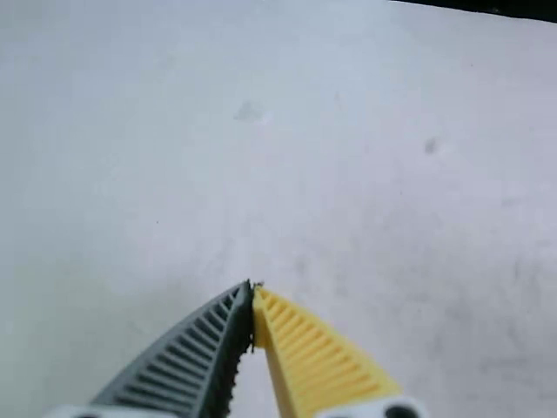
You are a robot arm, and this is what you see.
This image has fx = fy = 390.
### Estimate how far the point at [504, 222] lies from the point at [95, 221] in the physical scene. Give it in centimetres. A rough figure will do.
25 centimeters

### For this image, determine the depth of the point at [130, 28]. Give it in centimetres. A rough figure will do.
40 centimeters

### Work out how far the point at [94, 364] is from the camera's viewpoint. Give it in centimetres. A rough figure will do.
20 centimeters

### From the viewpoint of this shot, is the point at [504, 222] under 10 centimeters away?
nope

